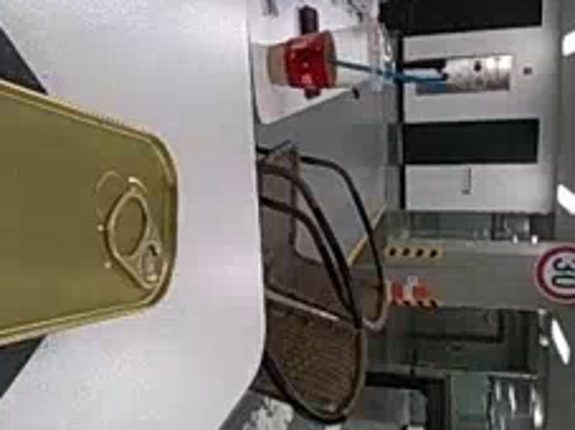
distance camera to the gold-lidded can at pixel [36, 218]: 0.13m
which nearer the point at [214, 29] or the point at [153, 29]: the point at [153, 29]
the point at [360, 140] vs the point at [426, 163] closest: the point at [360, 140]
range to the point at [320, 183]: 4.84m
